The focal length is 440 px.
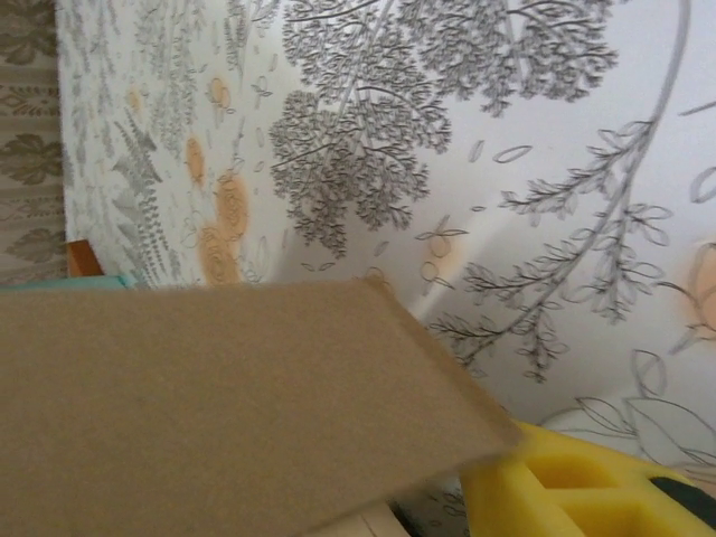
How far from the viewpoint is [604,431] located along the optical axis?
0.103m

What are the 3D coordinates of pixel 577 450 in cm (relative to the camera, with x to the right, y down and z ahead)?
(3.6, 3.0, 7.2)

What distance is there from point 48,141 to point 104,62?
0.204 meters

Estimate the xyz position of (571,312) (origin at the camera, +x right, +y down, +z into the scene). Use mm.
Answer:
(49, 10, 102)

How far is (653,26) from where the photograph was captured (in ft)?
0.257

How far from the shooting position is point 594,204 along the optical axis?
93 millimetres

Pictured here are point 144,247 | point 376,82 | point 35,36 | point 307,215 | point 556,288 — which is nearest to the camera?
point 556,288

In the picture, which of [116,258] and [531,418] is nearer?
[531,418]

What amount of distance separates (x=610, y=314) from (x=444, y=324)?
47mm

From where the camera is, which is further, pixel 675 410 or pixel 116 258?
pixel 116 258

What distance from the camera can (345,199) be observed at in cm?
14.9

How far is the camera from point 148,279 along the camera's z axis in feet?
1.077

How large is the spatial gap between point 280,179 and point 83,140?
289 millimetres

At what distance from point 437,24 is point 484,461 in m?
0.100

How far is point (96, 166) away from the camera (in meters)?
0.354

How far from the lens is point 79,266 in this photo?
1.379 ft

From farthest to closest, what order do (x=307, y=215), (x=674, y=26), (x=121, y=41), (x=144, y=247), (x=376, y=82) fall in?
1. (x=144, y=247)
2. (x=121, y=41)
3. (x=307, y=215)
4. (x=376, y=82)
5. (x=674, y=26)

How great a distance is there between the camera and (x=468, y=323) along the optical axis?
125mm

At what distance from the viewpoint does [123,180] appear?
0.314m

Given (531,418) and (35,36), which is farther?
(35,36)

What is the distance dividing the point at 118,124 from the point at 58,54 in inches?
5.12

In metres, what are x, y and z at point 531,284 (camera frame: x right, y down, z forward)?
(0.042, 0.004, 0.108)
